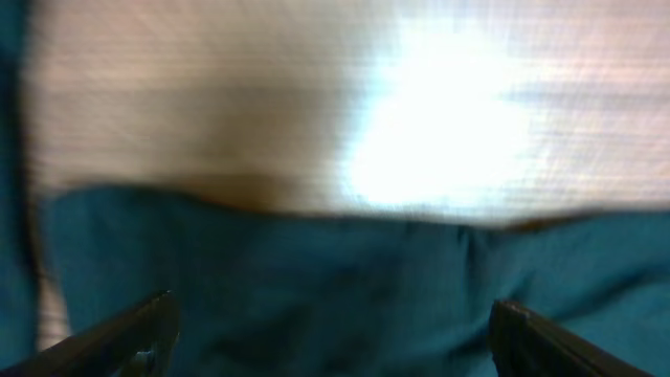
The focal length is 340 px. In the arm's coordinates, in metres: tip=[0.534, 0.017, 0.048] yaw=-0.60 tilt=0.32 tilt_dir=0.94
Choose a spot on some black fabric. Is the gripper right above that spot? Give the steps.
Black fabric: pixel (345, 296)
Going straight down, the gripper lands at: (332, 250)
Offset right in the image ≈ 0.006 m
Offset up in the image ≈ -0.021 m
Image right, in the arm's axes = (cos(yaw), sin(yaw)) = (cos(-0.60), sin(-0.60)) = (0.825, -0.565)
Image up, in the arm's axes = (-sin(yaw), cos(yaw)) = (0.565, 0.825)
Move = offset right * image right + offset up * image up = 0.006 * (0.825, -0.565) + (-0.021) * (0.565, 0.825) = (-0.007, -0.021) m
Target = tip + move = (0.534, 0.017) + (-0.007, -0.021) = (0.527, -0.004) m
Distance to move = sqrt((-0.007)^2 + (-0.021)^2) = 0.022 m
Lined up (within 0.02 m)? 0.022 >= 0.02, so no
